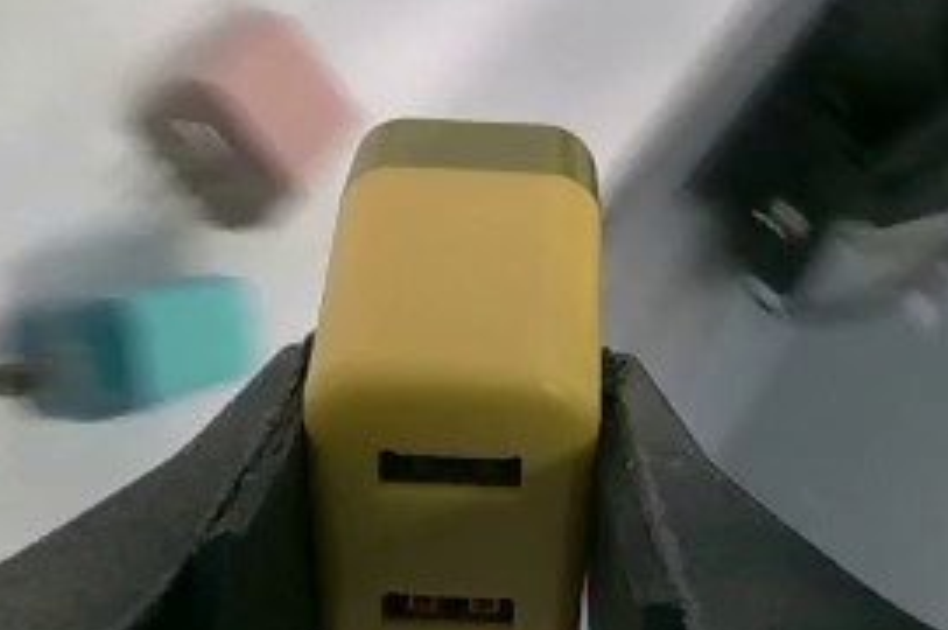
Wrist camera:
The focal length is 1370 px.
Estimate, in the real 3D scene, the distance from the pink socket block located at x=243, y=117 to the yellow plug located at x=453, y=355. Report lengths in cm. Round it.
Estimated: 24 cm.
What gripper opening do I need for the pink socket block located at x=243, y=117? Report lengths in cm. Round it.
Maybe 5 cm.
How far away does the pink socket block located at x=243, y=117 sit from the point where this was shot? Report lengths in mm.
Close to 347 mm.
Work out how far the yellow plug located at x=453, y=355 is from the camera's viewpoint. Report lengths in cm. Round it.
It's about 12 cm away.
